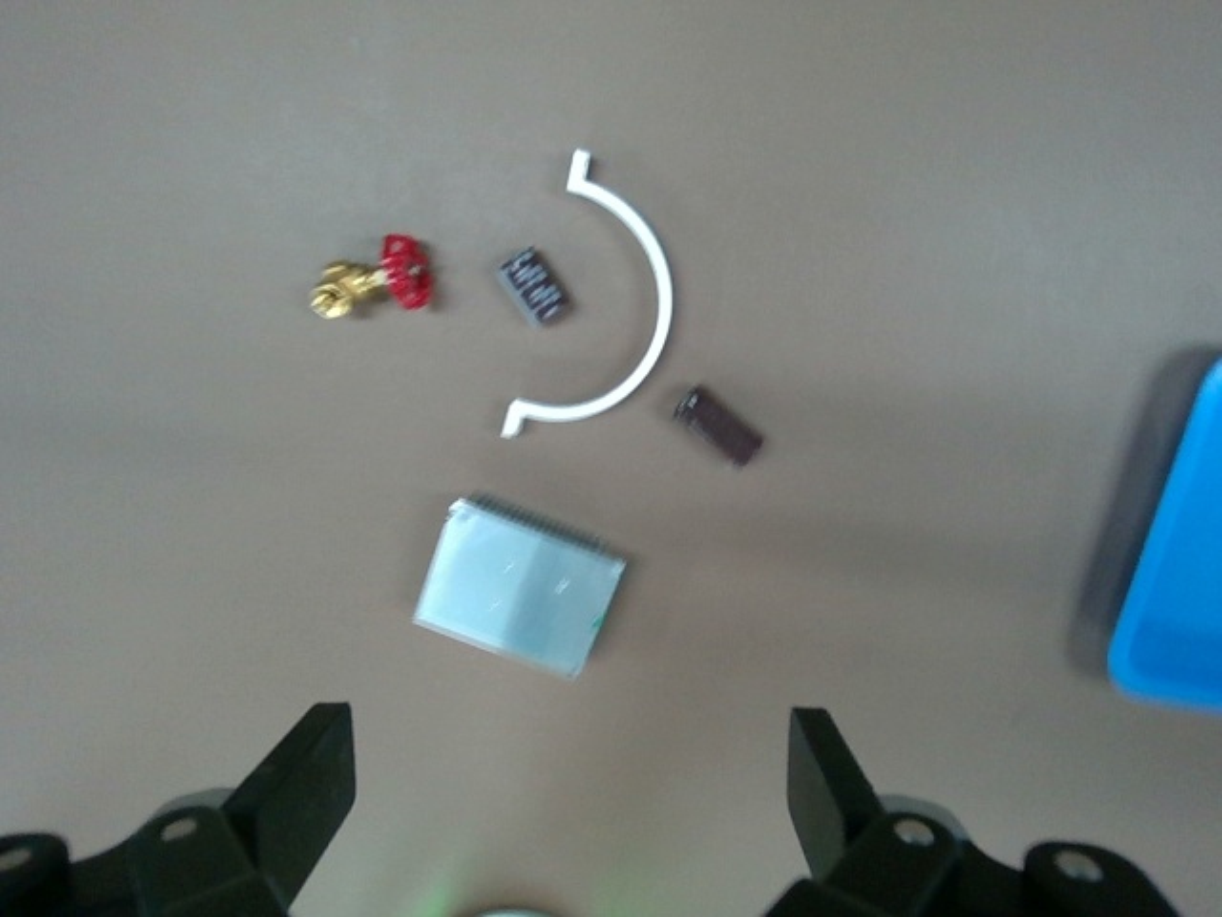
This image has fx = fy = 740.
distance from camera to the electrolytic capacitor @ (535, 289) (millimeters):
504
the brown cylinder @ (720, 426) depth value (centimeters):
52.9
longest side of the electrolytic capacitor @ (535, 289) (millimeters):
53
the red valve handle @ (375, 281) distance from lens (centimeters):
50.5
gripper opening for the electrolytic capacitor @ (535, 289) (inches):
1.4
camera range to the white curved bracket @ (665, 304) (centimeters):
51.0
